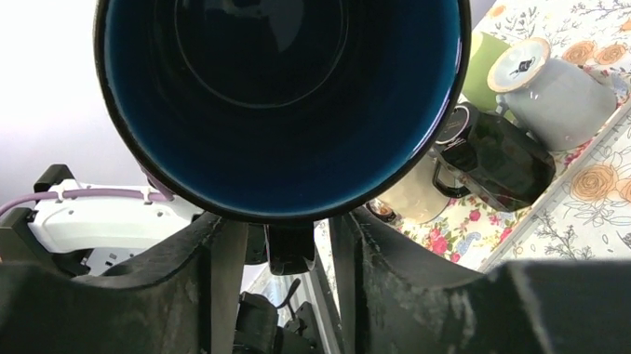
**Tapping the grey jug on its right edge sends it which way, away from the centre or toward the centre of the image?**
Toward the centre.

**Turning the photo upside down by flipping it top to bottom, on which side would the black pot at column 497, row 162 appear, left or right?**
Right.

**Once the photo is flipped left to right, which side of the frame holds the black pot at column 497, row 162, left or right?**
Left.

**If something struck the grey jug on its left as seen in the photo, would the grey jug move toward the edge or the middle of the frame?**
The edge.

